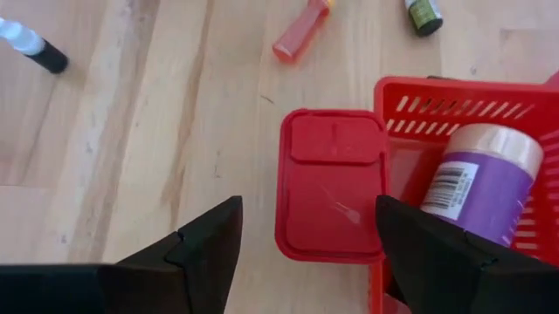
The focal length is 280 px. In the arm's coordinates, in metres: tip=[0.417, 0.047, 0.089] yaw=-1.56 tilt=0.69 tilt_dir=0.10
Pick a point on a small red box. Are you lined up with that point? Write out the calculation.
Small red box: pixel (333, 171)
Going straight down, the gripper lands at: (307, 208)
Gap right in the picture ≈ 0.011 m
Gap up in the picture ≈ 0.015 m
Picture right, in the arm's axes = (cos(yaw), sin(yaw)) = (cos(-1.56), sin(-1.56)) = (0.011, -1.000)
Picture up, in the arm's axes = (-sin(yaw), cos(yaw)) = (1.000, 0.011)
Move = gap right × picture right + gap up × picture up = 0.011 × (0.011, -1.000) + 0.015 × (1.000, 0.011) = (0.015, -0.011) m
Goal = tip + move = (0.417, 0.047) + (0.015, -0.011) = (0.432, 0.036) m
Distance to move = √(0.015² + (-0.011)²) = 0.019 m
Lined up (within 0.02 m)? 0.019 < 0.02, so yes
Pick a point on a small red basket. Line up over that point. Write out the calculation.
Small red basket: pixel (428, 105)
Going straight down, the gripper lands at: (307, 208)
Gap right in the picture ≈ 0.074 m
Gap up in the picture ≈ 0.065 m
Picture right, in the arm's axes = (cos(yaw), sin(yaw)) = (cos(-1.56), sin(-1.56)) = (0.011, -1.000)
Picture up, in the arm's axes = (-sin(yaw), cos(yaw)) = (1.000, 0.011)
Move = gap right × picture right + gap up × picture up = 0.074 × (0.011, -1.000) + 0.065 × (1.000, 0.011) = (0.066, -0.073) m
Goal = tip + move = (0.417, 0.047) + (0.066, -0.073) = (0.483, -0.026) m
Distance to move = √(0.066² + (-0.073)²) = 0.098 m
Lined up before moving (within 0.02 m)? 0.098 ≥ 0.02, so no
